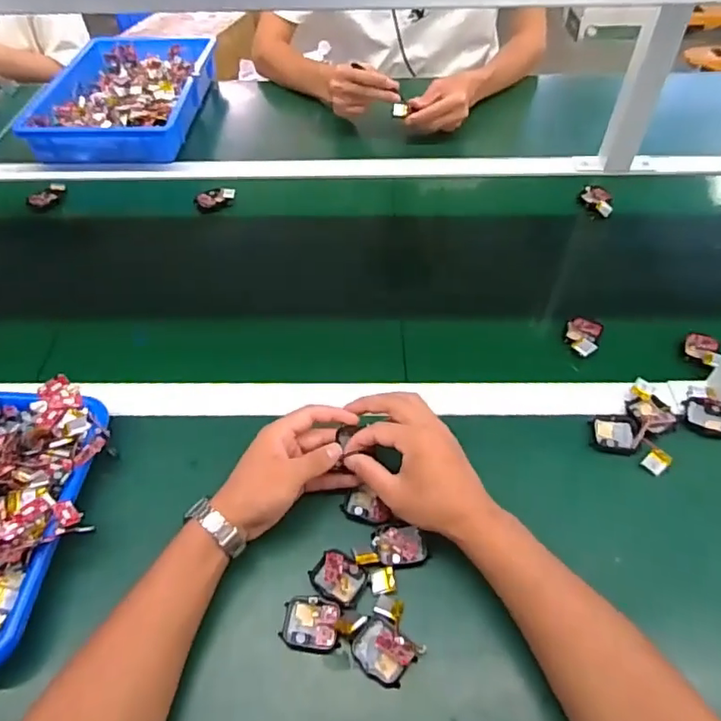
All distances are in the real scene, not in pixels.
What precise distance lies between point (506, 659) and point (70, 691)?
0.310 meters

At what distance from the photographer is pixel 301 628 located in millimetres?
438

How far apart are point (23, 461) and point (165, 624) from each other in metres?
0.207

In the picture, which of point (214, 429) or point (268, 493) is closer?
point (268, 493)

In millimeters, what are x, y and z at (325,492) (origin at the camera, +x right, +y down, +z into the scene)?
(-32, 121, 507)

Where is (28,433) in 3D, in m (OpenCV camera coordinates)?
(-0.306, 0.068, 0.511)

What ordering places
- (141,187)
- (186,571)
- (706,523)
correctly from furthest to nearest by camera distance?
1. (141,187)
2. (706,523)
3. (186,571)

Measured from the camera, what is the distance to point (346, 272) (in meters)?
0.880

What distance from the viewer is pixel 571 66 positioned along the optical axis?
2.322 meters

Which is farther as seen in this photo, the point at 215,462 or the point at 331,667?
the point at 215,462

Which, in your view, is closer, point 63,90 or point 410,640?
point 410,640

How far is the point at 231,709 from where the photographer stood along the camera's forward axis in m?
0.410

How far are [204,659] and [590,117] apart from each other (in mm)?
1070

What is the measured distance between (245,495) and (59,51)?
1.074 m

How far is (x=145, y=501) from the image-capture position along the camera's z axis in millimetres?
529

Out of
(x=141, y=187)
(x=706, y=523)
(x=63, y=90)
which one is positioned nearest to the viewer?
(x=706, y=523)

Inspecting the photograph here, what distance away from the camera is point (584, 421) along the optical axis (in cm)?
55.2

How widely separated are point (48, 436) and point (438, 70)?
936 millimetres

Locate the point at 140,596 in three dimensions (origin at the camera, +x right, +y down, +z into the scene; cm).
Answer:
(-15.9, 17.1, 40.1)

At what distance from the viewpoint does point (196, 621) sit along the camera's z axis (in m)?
0.425

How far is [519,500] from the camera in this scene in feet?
1.904

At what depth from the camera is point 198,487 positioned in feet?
1.777

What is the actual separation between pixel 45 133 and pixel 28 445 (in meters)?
0.546
